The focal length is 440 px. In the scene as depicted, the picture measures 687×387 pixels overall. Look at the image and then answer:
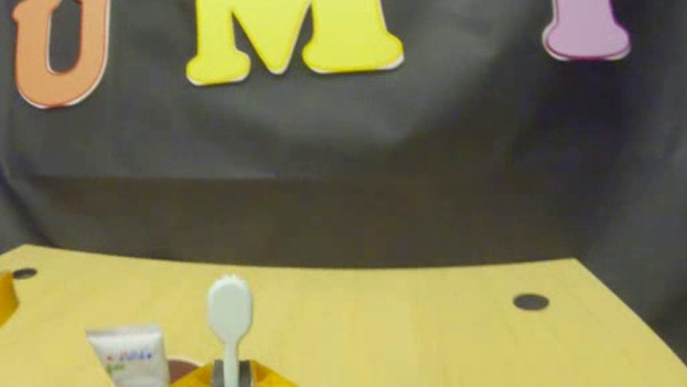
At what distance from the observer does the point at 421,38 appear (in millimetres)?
584

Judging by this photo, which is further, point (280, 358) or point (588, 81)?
point (588, 81)

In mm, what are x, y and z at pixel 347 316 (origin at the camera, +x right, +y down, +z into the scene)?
(11, 185, 554)

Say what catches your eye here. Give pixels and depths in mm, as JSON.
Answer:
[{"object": "table", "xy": [450, 376], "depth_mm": 409}, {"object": "toothbrush", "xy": [229, 320], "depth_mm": 126}, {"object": "toothpaste", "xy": [130, 360], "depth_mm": 219}]

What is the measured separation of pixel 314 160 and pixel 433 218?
8.30 inches

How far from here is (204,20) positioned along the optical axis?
64.1cm

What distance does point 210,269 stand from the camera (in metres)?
0.715

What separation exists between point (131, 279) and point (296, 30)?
0.543m

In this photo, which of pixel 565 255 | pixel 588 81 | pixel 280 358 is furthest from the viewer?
pixel 565 255

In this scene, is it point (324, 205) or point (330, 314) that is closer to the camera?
point (330, 314)

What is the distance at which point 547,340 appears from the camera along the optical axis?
0.452 metres

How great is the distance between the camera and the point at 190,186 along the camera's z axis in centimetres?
69.2

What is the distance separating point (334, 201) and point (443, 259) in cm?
20.8

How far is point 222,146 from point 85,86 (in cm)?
34.1

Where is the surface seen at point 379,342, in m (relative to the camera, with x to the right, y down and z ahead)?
(0.050, 0.199, 0.486)

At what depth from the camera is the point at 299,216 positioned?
0.688 m

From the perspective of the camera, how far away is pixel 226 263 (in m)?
0.735

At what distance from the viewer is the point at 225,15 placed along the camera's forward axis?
63.4 cm
